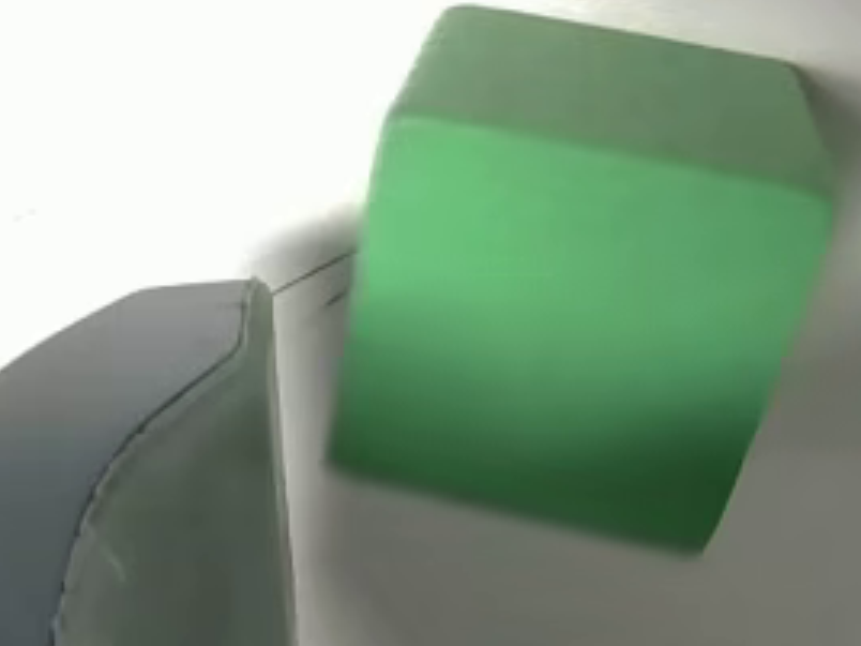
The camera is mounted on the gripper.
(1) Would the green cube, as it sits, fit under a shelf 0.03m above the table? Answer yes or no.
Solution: no
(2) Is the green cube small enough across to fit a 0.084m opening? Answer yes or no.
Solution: yes
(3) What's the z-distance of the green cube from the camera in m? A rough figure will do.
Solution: 0.11
